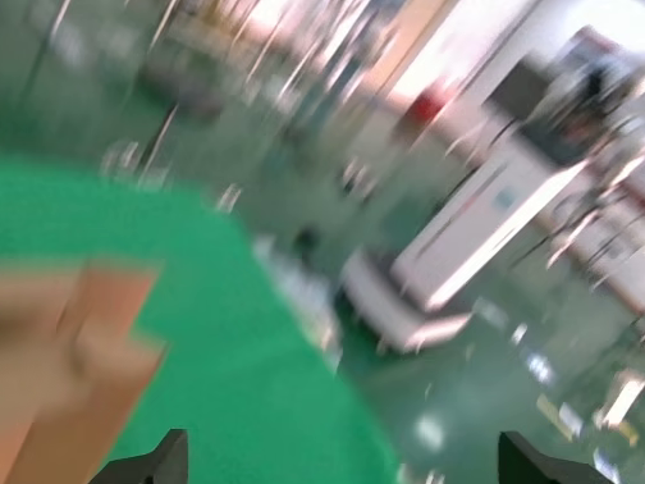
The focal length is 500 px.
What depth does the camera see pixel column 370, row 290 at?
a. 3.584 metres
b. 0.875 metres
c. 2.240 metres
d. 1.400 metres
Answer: c.
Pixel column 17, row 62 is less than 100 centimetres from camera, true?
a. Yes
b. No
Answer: b.
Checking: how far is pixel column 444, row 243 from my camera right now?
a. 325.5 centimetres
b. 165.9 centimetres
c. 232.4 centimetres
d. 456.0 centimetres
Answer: c.
